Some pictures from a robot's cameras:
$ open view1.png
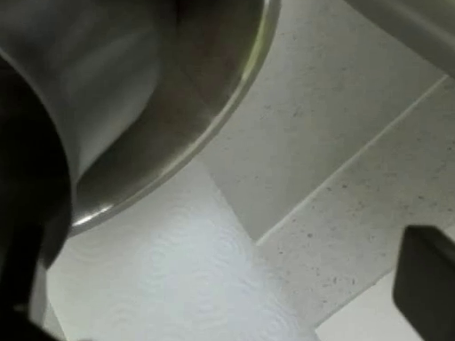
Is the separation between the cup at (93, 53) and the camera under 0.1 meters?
No.
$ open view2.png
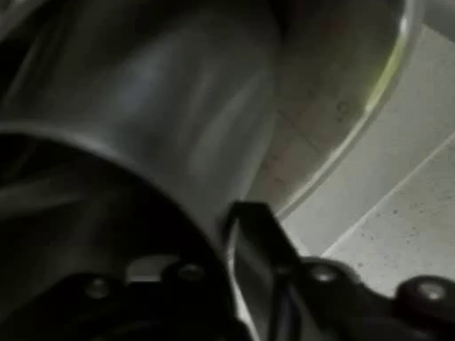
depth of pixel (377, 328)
0.107 meters.
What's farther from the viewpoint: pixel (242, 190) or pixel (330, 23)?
Pixel (330, 23).
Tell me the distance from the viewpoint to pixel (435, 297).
0.125 meters.
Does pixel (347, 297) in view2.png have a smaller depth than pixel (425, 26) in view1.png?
Yes.
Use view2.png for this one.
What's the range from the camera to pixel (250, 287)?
0.142 meters.
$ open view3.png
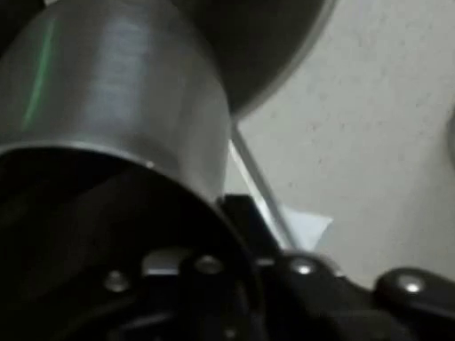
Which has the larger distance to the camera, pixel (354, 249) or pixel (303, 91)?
Pixel (354, 249).
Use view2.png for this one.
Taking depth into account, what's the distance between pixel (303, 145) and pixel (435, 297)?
0.111 meters.
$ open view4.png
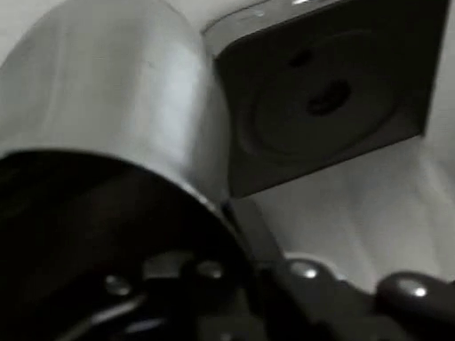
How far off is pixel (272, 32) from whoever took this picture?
0.441 meters.
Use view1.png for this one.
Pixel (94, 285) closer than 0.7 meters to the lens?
Yes.
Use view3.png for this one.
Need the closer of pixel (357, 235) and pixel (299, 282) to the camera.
Pixel (299, 282).
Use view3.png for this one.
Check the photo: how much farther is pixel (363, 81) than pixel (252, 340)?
0.355 meters.
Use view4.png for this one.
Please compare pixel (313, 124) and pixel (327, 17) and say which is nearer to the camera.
Pixel (327, 17).
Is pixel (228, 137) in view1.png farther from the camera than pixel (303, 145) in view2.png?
Yes.
